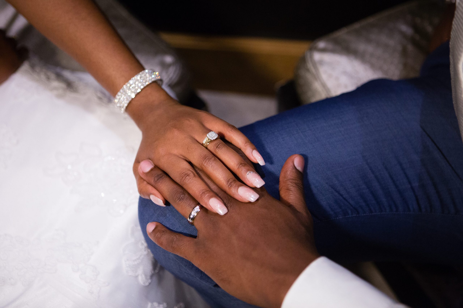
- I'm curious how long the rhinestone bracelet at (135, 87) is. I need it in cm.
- 6.0 cm
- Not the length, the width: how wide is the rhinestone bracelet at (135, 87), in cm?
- 1.7 cm
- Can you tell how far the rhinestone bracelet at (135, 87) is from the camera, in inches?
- 15.8 in
